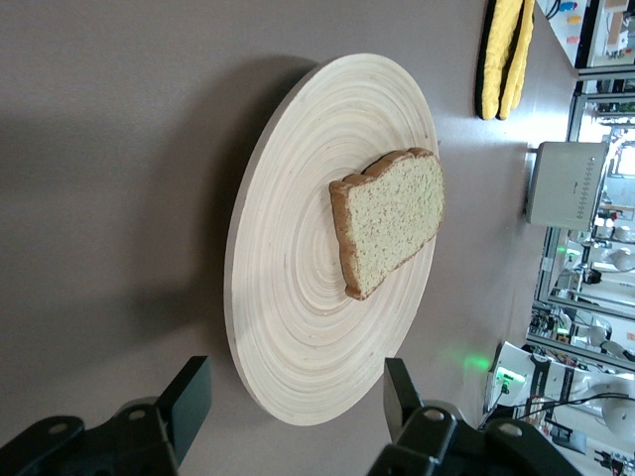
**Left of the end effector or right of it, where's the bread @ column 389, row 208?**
Right.

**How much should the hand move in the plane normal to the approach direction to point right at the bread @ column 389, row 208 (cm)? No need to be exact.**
7 cm right / 8 cm up.

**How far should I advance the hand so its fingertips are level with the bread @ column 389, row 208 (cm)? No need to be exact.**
20 cm.

